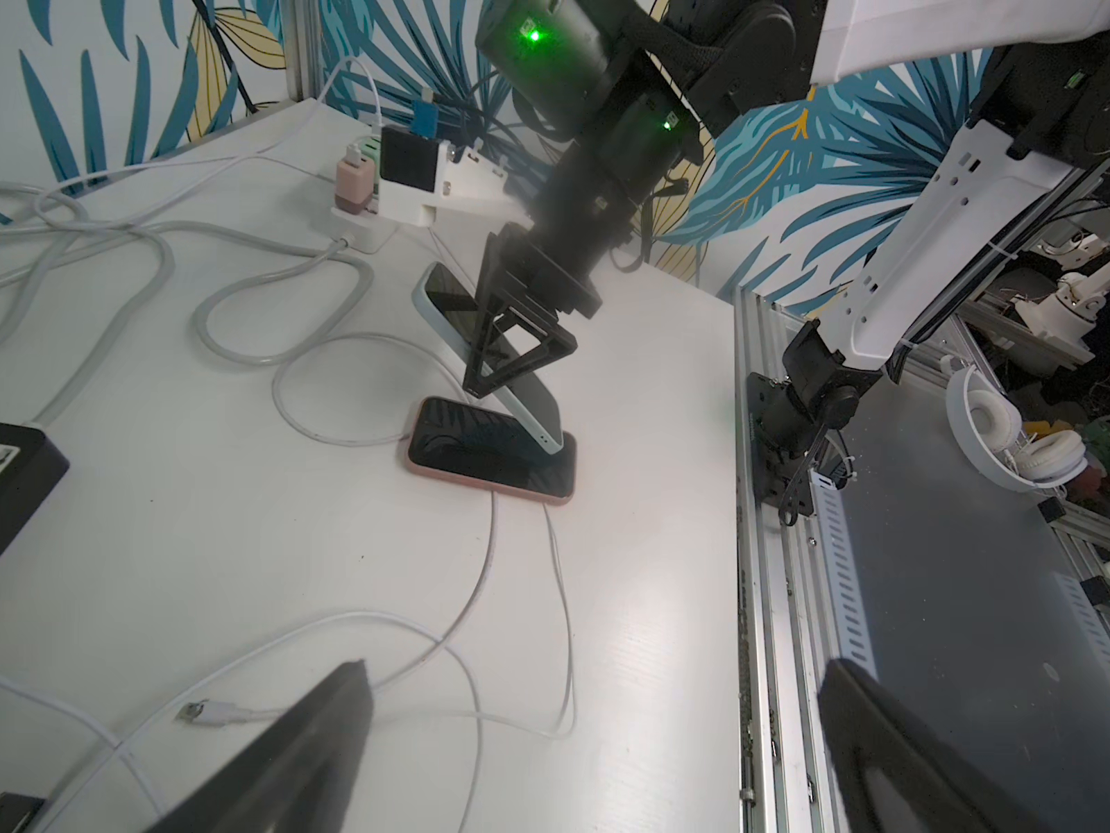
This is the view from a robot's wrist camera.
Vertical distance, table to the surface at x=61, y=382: 0 mm
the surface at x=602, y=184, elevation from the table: 243 mm
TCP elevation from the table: 263 mm
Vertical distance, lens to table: 362 mm
